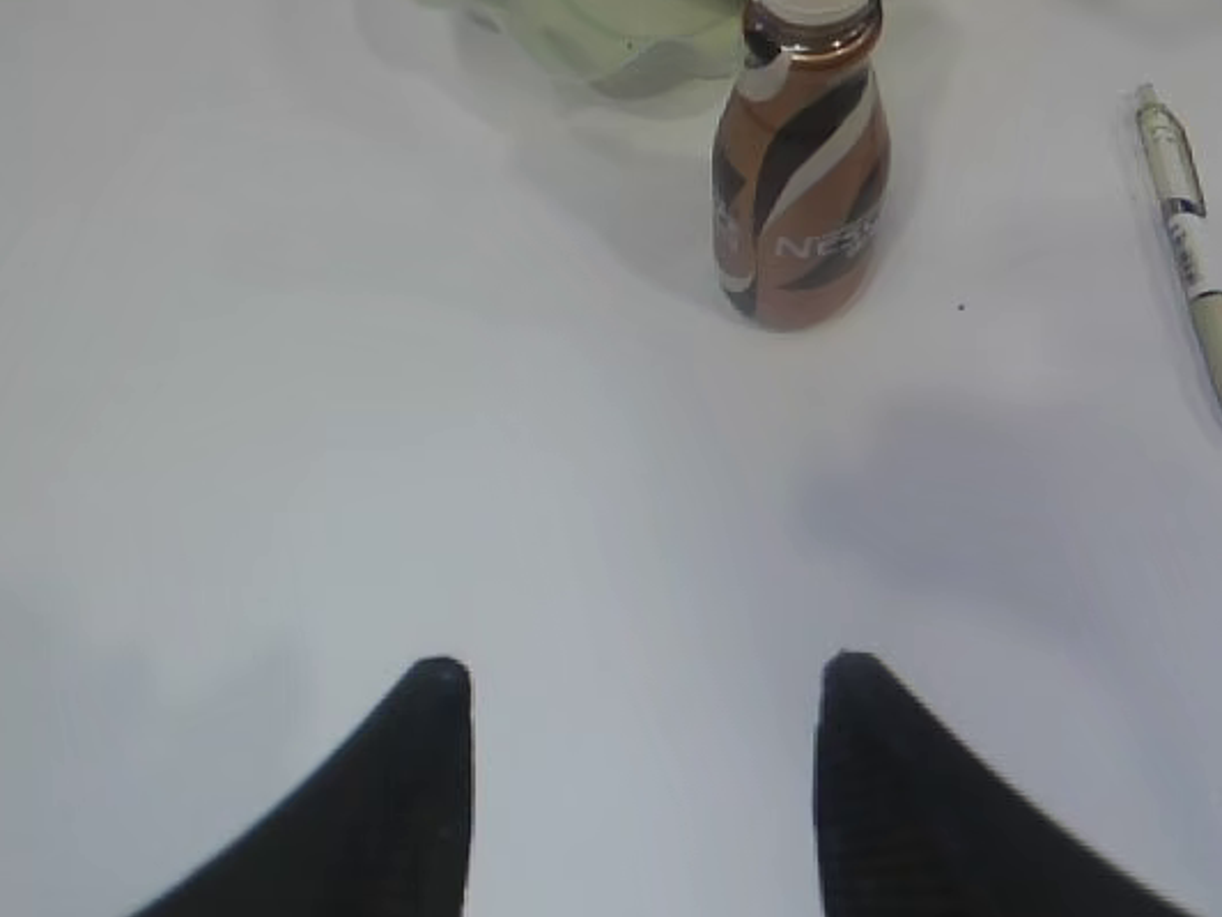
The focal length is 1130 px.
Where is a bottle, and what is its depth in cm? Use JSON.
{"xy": [800, 155], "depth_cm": 32.9}
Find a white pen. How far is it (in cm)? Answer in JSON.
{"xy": [1163, 136], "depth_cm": 43.2}
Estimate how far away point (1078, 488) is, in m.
0.391
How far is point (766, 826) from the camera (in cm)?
36.1
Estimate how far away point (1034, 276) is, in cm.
42.2
